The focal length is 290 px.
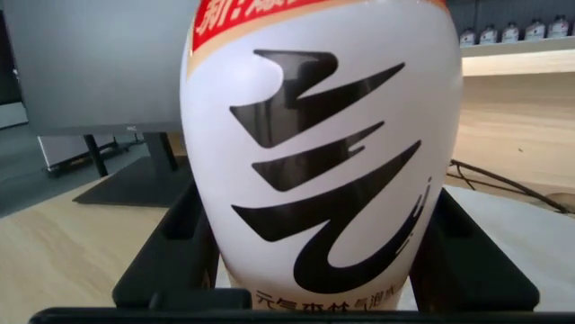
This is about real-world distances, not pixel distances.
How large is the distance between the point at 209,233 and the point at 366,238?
0.045m

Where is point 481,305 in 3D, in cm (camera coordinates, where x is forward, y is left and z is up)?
(6.2, -4.2, -3.1)

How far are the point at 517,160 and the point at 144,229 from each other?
0.516 m

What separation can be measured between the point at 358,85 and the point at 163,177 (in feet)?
1.772

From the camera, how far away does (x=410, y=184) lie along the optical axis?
6.6 cm

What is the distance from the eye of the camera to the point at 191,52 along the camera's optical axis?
6.6cm

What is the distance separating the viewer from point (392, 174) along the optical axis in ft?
0.208

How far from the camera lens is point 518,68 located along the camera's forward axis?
264 mm

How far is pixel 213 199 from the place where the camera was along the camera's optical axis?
2.86 inches

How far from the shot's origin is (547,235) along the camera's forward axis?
0.193 meters

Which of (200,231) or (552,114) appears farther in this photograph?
(552,114)

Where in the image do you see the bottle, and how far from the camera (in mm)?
[320, 154], 59 mm

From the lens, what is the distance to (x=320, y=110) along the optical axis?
2.22 inches

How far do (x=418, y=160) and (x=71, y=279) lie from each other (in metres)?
0.406

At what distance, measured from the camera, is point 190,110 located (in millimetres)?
66

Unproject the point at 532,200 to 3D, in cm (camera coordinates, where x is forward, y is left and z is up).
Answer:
(35.4, -29.9, -4.7)

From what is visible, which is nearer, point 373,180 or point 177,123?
point 373,180
